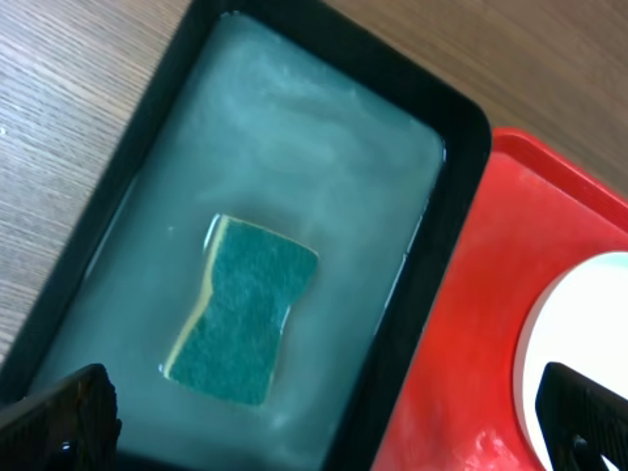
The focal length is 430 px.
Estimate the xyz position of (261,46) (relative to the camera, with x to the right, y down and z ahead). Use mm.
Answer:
(-32, -114, 256)

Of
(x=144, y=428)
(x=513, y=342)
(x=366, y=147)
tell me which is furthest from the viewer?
(x=513, y=342)

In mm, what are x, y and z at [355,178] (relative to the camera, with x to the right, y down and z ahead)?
(27, -37, 273)

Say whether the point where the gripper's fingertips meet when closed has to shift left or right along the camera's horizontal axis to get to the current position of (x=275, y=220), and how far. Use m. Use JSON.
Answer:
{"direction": "left", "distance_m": 0.025}

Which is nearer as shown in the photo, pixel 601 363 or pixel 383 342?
pixel 383 342

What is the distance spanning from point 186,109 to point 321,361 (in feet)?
0.557

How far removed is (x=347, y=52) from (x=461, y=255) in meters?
0.155

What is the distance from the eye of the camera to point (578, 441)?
7.9 centimetres

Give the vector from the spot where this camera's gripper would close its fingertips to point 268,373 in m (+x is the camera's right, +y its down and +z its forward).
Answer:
(-0.026, 0.040, 0.133)

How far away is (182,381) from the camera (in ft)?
0.709

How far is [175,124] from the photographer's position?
24.1cm

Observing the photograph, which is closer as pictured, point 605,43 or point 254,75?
point 254,75

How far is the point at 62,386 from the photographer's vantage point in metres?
0.081

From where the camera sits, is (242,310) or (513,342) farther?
(513,342)

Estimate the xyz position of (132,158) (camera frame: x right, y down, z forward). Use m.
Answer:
(-0.092, -0.039, 0.218)

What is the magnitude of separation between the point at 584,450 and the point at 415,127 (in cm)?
23.6

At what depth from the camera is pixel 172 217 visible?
240mm

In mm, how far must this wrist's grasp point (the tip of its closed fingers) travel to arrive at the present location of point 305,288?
167

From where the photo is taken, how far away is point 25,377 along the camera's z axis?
20.7cm

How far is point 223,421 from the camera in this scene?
24.6cm

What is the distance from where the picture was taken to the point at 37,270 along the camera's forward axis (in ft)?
0.729

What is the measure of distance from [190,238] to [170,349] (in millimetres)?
63

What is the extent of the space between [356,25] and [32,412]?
226mm

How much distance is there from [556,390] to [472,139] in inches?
8.28

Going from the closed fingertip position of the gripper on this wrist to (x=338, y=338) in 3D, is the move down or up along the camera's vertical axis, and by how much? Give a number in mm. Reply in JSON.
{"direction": "down", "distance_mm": 31}

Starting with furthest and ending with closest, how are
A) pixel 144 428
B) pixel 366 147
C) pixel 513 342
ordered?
pixel 513 342 → pixel 366 147 → pixel 144 428

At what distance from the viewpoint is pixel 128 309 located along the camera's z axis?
23.2 centimetres
